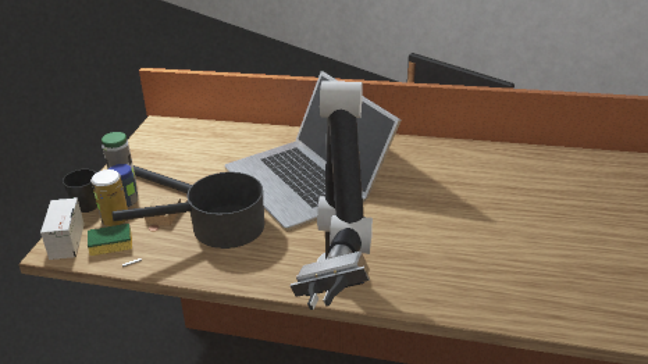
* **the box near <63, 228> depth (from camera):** 1.40 m
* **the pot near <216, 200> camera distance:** 1.57 m
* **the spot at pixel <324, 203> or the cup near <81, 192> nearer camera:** The spot at pixel <324, 203>
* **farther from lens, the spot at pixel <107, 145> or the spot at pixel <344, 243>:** The spot at pixel <107, 145>
